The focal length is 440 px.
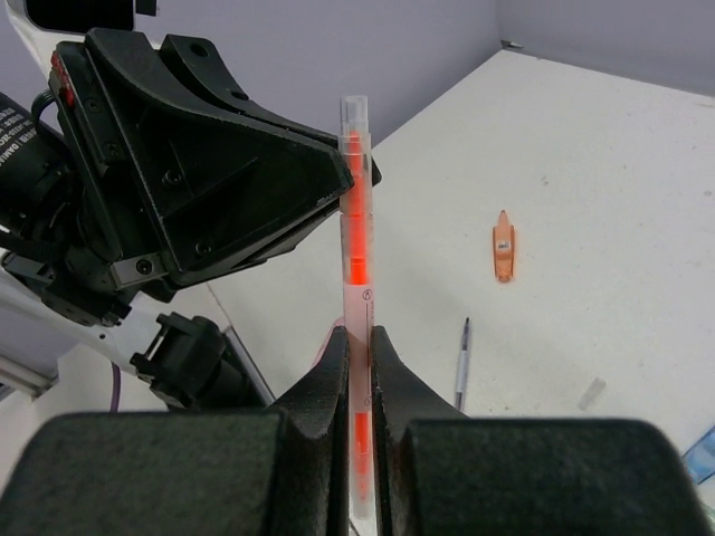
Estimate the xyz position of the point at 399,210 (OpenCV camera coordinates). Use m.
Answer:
(0.050, -0.097, 0.663)

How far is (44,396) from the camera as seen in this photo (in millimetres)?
674

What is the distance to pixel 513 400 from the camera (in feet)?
1.44

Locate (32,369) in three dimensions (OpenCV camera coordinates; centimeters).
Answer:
(-52.1, 14.7, 67.9)

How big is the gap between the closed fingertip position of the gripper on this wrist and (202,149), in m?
0.09

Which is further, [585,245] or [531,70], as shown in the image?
[531,70]

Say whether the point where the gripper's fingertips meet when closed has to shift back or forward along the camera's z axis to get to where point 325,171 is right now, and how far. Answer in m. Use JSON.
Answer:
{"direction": "back", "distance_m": 0.024}

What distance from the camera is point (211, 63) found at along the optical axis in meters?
0.18

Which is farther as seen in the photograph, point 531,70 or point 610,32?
point 531,70

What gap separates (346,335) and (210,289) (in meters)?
0.61

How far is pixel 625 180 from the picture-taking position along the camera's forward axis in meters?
0.55

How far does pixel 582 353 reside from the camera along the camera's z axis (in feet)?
1.45

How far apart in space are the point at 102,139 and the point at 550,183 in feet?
1.84

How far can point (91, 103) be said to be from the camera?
0.523 feet

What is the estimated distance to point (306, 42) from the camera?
0.67 m

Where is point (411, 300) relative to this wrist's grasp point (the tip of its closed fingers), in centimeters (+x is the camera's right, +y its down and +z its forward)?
(5.9, 1.5, 40.5)

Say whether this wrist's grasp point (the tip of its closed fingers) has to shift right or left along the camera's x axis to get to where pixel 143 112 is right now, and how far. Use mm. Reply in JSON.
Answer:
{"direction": "left", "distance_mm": 80}

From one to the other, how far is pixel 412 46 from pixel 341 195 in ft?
2.49

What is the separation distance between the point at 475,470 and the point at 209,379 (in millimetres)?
489

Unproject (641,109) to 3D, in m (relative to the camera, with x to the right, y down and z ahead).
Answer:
(0.393, -0.235, 0.619)

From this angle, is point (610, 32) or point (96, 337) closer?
point (96, 337)

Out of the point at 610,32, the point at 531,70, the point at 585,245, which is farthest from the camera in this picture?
the point at 531,70

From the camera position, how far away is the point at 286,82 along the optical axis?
0.68 meters

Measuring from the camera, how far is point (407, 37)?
76.0 centimetres

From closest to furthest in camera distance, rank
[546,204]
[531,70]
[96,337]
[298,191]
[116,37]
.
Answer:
[298,191], [116,37], [96,337], [546,204], [531,70]

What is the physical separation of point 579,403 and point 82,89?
0.44m

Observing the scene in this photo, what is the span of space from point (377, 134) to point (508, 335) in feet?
1.63
